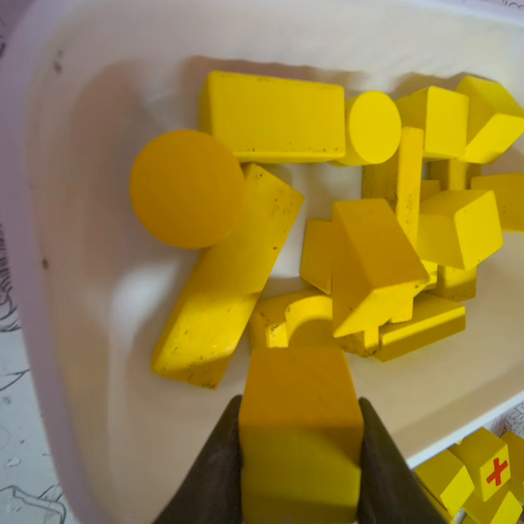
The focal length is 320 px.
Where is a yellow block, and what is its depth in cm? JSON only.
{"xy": [221, 293], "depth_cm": 13.3}
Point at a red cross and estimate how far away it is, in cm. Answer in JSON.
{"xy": [497, 468], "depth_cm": 21.4}
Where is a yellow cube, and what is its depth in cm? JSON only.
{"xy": [500, 120], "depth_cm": 15.5}
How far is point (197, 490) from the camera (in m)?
0.062
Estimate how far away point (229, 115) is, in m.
0.115
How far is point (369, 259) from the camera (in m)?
0.119
